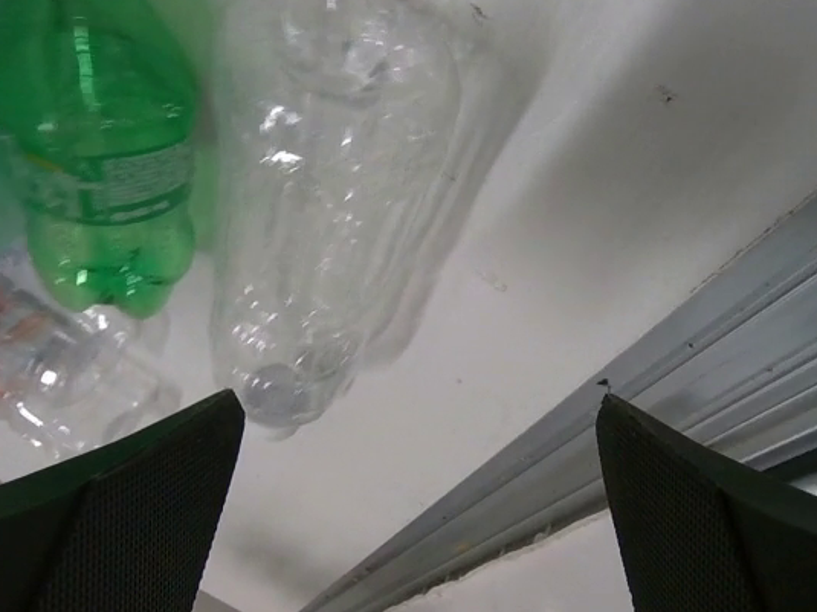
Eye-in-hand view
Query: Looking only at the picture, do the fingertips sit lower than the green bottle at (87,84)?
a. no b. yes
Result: b
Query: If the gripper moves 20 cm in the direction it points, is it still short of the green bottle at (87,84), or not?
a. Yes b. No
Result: b
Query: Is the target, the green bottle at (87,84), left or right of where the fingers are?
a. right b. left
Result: b
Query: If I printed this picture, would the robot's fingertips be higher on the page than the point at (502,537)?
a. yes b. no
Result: a
